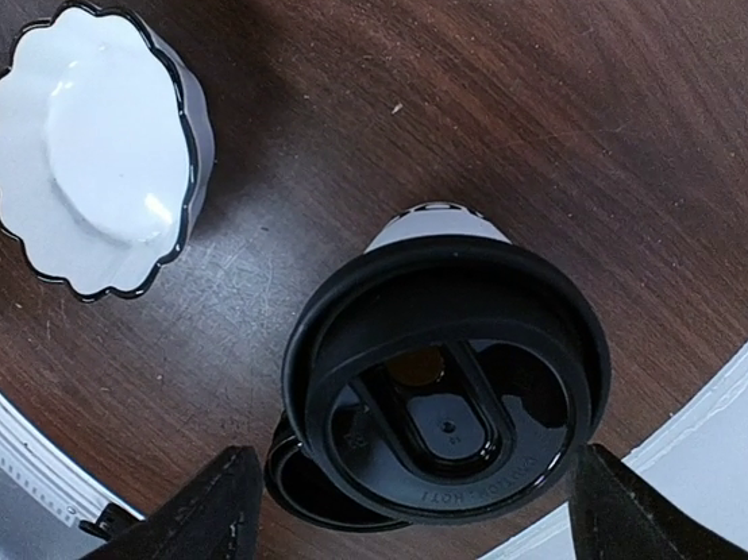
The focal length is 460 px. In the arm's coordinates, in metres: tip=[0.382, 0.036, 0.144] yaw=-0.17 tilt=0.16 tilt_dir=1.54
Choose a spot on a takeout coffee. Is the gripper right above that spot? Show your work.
Takeout coffee: at (447, 378)
Where the gripper would land: (414, 444)
Error right in the image ~ 0.008 m
Error up in the image ~ 0.019 m
Image right, in the arm's axes = (cos(yaw), sin(yaw)) = (cos(-0.17), sin(-0.17)) = (0.986, -0.169)
Image up, in the arm's axes = (-sin(yaw), cos(yaw)) = (0.169, 0.986)
Move = error right * image right + error up * image up = 0.008 * (0.986, -0.169) + 0.019 * (0.169, 0.986) = (0.011, 0.017) m
Goal = tip + move = (0.382, 0.036) + (0.011, 0.017) = (0.393, 0.053) m
Distance to move = sqrt(0.011**2 + 0.017**2) = 0.02025 m
Lined up (within 0.02 m)? 0.02025 >= 0.02, so no
